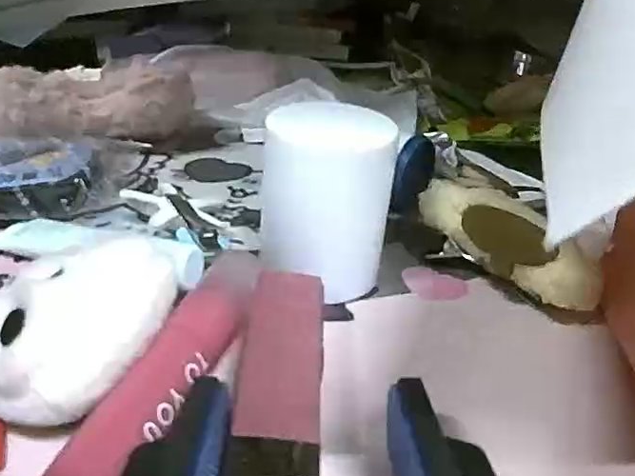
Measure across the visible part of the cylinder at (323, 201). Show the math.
True size ~ 3.7 cm
Edges: (261, 192), (387, 211)
Size in the image = sqrt((387 - 261)**2 + (211 - 192)**2) = 127 px
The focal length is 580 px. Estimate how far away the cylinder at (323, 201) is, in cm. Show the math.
Depth = focal length * true size / size in the image = 580 * 3.7 / 127 = 16.9 cm
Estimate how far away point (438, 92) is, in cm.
34.1
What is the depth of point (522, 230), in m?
0.171
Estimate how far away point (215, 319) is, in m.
0.139
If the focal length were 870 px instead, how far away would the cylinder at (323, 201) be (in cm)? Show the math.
Depth = focal length * true size / size in the image = 870 * 3.7 / 127 = 25.3 cm
